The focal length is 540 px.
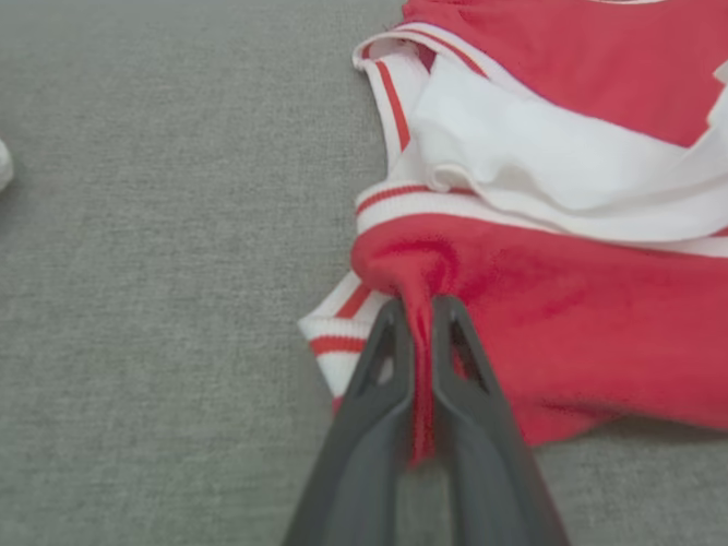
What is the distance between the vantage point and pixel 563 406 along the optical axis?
0.346 feet

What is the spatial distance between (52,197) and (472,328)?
14.4 centimetres

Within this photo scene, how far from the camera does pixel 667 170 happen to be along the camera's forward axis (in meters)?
0.12

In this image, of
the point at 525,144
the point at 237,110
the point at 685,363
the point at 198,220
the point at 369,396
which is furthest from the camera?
the point at 237,110

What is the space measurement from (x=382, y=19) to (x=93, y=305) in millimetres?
178

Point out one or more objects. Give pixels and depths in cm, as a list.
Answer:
- garment [720,315]: 11.1 cm

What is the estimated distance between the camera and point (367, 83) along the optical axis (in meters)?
0.20

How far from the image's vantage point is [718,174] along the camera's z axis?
0.384ft

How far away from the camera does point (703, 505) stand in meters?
0.10

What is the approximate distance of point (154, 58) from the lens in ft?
0.76

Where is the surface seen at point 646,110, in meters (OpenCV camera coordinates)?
(0.097, -0.056, 0.174)

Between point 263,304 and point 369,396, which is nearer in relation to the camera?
point 369,396

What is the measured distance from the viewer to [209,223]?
160 millimetres

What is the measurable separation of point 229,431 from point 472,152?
0.272 feet

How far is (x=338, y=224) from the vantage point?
155 mm

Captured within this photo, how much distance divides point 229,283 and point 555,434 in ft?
0.29

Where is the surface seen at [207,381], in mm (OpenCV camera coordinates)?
(-35, 25, 128)
